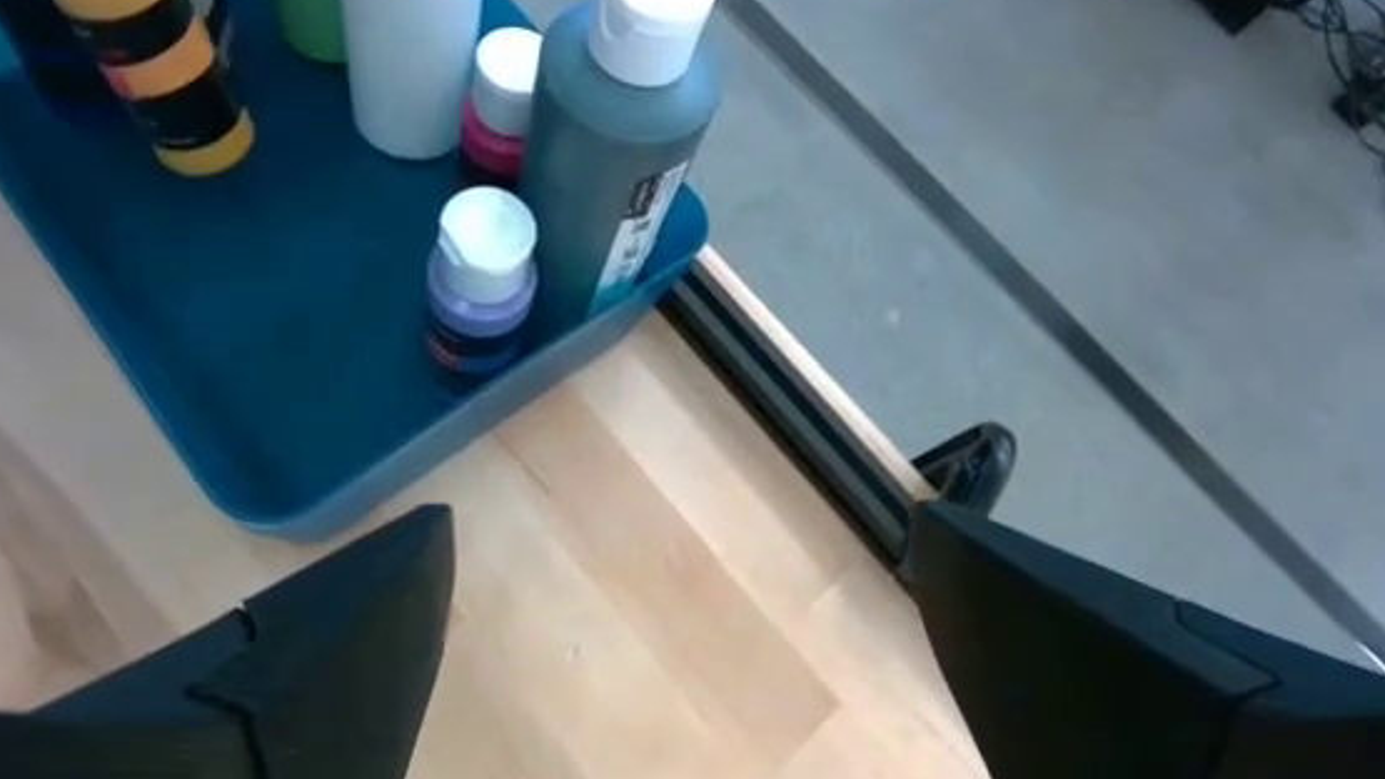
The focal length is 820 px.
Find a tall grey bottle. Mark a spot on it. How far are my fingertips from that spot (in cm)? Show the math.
Where the fingertips would meet: pixel (703, 544), depth ≈ 10.9 cm
Tall grey bottle: pixel (625, 86), depth ≈ 20.4 cm
Ahead = object depth − fingertip depth = 20.4 − 10.9 = 9.5 cm
Right of the fingertips ≈ -1.0 cm
Down from the fingertips ≈ -9.9 cm
Straight-line distance = √(ahead² + right² + down²) = √(9.5² + (-1.0)² + (-9.9)²) = 13.8 cm
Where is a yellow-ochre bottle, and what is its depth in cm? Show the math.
Pixel: (165, 41)
Opposite edges: (113, 84), (202, 25)
Size in the image = √((202 − 113)² + (84 − 25)²) = 107 px
Actual size ≈ 3.3 cm
Distance from the camera = focal length × actual size / size in the image = 820 × 3.3 / 107 = 25.3 cm
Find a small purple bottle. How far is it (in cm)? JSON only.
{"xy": [482, 260], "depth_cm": 22.3}
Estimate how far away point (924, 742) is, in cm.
30.1
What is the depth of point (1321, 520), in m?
1.478
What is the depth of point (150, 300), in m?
0.300
